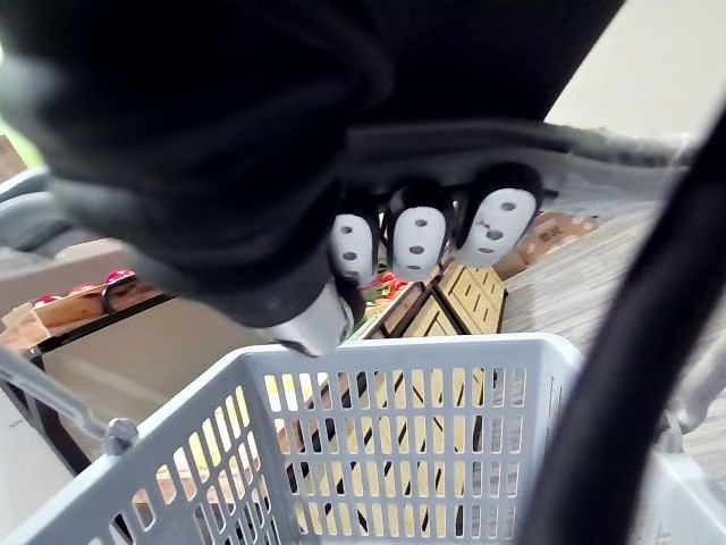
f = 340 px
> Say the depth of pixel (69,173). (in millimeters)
It's roughly 54 mm from the lens.
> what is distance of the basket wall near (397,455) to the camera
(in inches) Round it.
I'd estimate 12 in.
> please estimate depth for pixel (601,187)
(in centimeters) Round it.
Depth: 8 cm.
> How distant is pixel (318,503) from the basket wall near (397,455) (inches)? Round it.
roughly 3 in
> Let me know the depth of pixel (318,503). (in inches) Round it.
Around 13 in.
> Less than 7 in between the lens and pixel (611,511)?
yes
